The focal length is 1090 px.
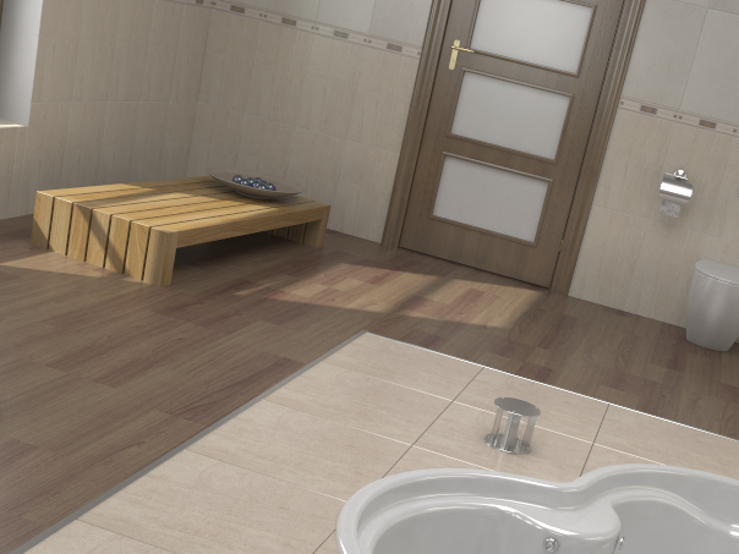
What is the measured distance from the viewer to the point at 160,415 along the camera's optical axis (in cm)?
309

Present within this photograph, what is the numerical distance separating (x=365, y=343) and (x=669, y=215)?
2.14 meters

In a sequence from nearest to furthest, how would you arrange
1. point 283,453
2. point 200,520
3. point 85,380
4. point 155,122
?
point 200,520 < point 283,453 < point 85,380 < point 155,122

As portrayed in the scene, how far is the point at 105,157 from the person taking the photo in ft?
18.0

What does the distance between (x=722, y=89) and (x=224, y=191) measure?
2.50 metres

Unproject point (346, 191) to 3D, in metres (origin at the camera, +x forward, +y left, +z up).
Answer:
(6.04, 0.12, 0.47)

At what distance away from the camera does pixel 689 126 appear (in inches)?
213

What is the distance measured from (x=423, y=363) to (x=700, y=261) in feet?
6.50

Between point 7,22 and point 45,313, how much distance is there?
1644mm

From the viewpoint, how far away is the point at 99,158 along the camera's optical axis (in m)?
5.44

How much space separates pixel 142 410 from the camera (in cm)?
310

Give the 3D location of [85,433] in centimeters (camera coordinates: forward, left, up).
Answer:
(287, 74, -41)

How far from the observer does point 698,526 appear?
3.40 m

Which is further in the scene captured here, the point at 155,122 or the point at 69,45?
the point at 155,122

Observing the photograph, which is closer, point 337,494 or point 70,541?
point 70,541

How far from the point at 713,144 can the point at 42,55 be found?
3.17m

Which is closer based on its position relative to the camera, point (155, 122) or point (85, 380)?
point (85, 380)

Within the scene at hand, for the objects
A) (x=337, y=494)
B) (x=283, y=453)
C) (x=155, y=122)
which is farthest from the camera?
(x=155, y=122)

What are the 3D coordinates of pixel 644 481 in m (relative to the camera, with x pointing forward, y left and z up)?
(3.38, -0.88, -0.65)

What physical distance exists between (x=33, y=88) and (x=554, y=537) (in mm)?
3076

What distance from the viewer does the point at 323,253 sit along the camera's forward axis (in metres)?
5.48

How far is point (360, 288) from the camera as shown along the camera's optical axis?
195 inches

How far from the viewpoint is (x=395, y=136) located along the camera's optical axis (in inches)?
232
